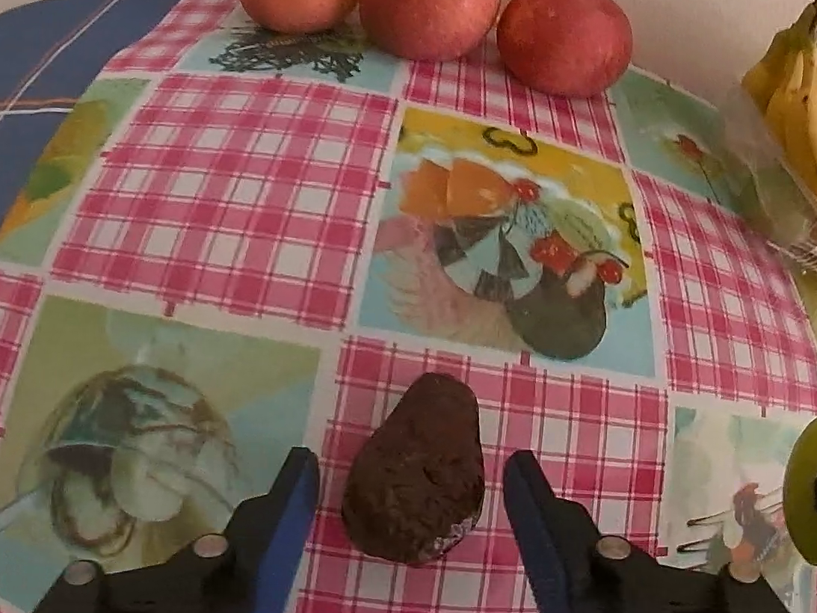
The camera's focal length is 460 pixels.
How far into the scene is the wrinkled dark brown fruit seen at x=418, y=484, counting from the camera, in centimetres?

10.7

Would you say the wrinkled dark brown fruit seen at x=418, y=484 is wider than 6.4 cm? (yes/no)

no

